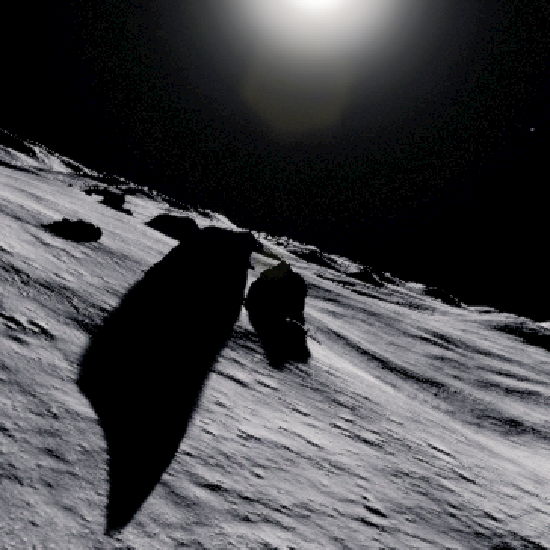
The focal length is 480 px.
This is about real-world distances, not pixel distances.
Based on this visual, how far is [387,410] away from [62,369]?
1965 cm

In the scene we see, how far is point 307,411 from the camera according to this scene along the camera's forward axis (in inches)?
862

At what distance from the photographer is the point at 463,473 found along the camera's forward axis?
21907 mm

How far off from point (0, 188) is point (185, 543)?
5012cm

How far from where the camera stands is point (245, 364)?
25.6 meters

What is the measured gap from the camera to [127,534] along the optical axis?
9.62 meters

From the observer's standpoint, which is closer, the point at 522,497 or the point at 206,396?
the point at 206,396

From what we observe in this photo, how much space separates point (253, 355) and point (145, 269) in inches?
563

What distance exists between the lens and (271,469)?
49.0 ft

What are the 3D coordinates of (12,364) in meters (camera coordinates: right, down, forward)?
(-8.07, 2.83, 14.42)

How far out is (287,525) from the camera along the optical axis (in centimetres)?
1224

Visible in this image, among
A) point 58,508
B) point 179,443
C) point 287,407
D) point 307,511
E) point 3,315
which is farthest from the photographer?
point 287,407

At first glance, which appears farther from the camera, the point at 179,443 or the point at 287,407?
the point at 287,407

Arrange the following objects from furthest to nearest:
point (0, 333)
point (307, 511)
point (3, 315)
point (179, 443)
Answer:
point (3, 315)
point (0, 333)
point (179, 443)
point (307, 511)

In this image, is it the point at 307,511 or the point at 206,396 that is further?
the point at 206,396

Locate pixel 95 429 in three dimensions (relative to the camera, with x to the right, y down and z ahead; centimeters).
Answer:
(-502, 439, 1294)

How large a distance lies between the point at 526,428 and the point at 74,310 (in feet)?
246

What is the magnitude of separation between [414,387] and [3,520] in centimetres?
7119

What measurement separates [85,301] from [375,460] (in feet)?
50.9

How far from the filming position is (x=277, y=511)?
12.7 meters

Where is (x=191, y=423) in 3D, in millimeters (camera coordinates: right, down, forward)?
(-2888, 5179, 15971)

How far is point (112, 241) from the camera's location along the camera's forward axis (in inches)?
1785
